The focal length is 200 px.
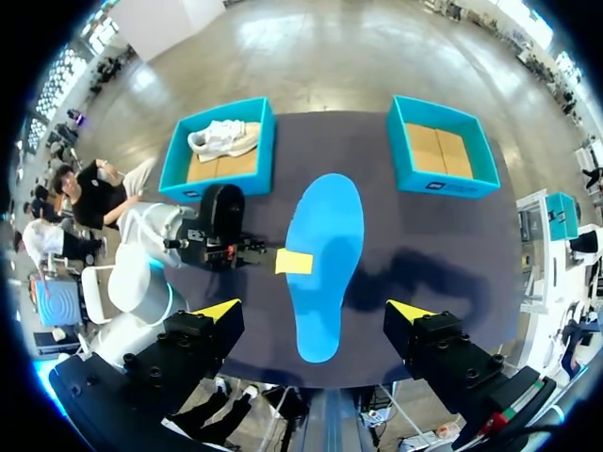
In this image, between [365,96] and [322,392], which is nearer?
[322,392]

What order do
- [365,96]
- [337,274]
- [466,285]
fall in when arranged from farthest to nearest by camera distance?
[365,96] > [466,285] > [337,274]

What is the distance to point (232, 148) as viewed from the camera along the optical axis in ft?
1.963

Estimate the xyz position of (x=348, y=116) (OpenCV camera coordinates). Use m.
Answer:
(0.125, -0.431, 0.645)

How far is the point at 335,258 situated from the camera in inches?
8.48

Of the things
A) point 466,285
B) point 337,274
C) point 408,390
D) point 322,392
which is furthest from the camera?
point 408,390

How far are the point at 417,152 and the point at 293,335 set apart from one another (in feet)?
2.448

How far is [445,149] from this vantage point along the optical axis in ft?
1.968

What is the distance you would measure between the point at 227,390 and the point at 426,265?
1.766 metres

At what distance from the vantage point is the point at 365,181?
0.602 m

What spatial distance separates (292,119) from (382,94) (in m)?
1.532

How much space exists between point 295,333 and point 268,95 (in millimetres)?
2048

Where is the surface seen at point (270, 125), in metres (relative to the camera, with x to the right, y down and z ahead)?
(-0.148, -0.359, 0.593)

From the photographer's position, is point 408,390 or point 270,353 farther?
point 408,390

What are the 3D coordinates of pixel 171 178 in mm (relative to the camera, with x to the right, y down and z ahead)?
(-504, -187, 545)

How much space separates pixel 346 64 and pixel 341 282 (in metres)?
2.478

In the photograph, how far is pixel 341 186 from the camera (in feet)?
0.711

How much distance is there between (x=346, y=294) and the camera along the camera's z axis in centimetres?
55.4

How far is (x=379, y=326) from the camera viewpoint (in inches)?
20.88

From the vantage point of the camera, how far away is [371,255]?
1.856ft

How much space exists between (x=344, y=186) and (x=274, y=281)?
43.5 cm

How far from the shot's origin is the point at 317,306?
0.741ft

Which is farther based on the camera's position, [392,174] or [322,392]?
[322,392]
